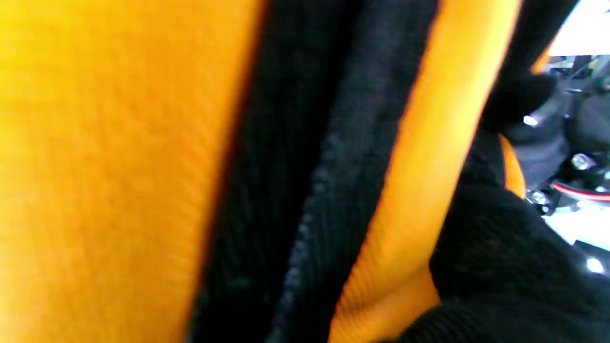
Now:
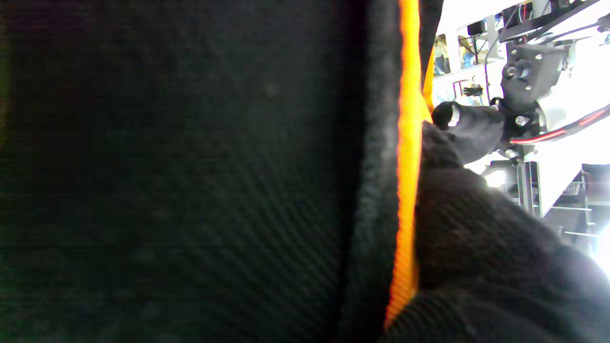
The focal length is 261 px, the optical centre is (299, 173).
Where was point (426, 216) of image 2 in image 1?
moved
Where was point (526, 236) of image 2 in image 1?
on the gripper
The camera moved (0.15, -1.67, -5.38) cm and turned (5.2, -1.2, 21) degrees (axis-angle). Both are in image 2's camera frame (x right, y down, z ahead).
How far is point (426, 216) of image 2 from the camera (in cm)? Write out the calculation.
In image 1: it moved, so can't triangulate
Depth ≈ 8.4 cm
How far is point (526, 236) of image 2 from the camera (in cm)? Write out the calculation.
In image 1: it moves with the camera, so can't triangulate
Depth ≈ 7.4 cm
